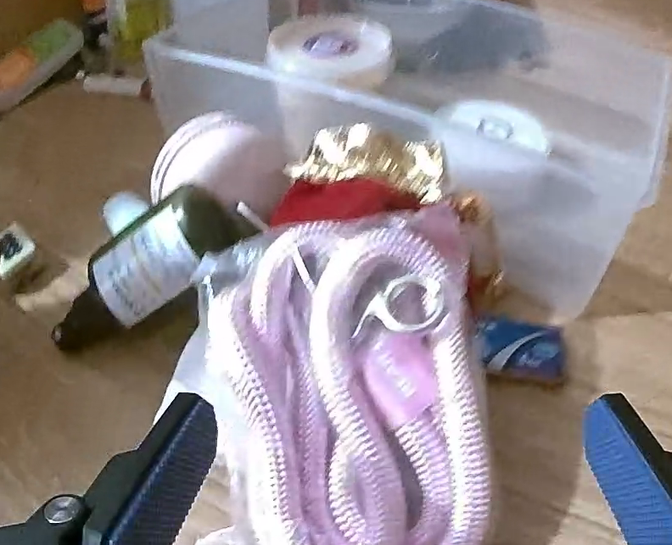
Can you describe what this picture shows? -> A gripper is over a wooden surface with a bagged pink cord in front of it, and behind that are a dark bottle, a red-and-gold item, a small blue packet and a clear plastic container.
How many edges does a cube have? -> A cube has twelve edges.
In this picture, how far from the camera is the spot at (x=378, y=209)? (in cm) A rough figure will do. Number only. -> 18
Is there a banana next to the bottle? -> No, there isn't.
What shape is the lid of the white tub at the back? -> Round.
